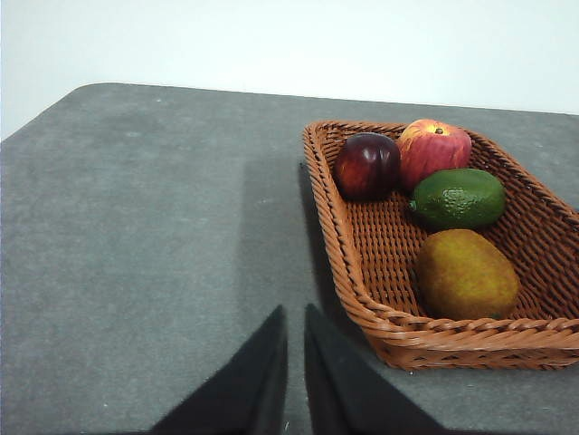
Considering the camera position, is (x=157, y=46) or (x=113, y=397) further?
(x=157, y=46)

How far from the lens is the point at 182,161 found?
1.509ft

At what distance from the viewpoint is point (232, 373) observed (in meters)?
0.08

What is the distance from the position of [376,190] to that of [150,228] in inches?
8.02

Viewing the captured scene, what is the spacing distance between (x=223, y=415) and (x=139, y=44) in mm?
692

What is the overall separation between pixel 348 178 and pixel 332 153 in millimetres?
58

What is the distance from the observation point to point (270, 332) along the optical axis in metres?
0.10

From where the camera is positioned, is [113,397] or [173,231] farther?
[173,231]

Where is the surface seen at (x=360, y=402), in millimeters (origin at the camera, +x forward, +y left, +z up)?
(74, -11, -33)

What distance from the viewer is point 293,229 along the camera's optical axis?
14.39 inches

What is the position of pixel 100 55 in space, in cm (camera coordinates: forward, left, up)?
(65.0, 30.8, 25.6)

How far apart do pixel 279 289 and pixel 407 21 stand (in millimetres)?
541

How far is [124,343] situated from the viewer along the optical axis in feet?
0.81

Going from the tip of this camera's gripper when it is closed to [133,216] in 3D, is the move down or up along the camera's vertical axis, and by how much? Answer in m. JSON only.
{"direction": "up", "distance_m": 0.031}

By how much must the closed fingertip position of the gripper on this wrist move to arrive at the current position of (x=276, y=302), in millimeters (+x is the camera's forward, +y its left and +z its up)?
(166, 15, -30)

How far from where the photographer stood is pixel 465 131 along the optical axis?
397 mm

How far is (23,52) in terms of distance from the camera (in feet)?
2.09

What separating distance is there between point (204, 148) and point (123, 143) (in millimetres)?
94

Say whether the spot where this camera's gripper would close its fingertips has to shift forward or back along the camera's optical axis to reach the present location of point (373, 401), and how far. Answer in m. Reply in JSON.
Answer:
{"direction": "back", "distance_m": 0.049}

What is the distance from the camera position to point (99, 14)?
24.37 inches

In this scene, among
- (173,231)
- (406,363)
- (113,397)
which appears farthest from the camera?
(173,231)

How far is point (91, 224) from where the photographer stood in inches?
13.67

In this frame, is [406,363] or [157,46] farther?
[157,46]

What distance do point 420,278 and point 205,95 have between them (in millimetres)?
506

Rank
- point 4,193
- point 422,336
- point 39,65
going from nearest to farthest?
1. point 422,336
2. point 4,193
3. point 39,65

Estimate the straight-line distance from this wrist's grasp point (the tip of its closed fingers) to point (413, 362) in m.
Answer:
0.15

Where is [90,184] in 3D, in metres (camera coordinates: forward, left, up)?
(0.401, 0.199, 0.033)
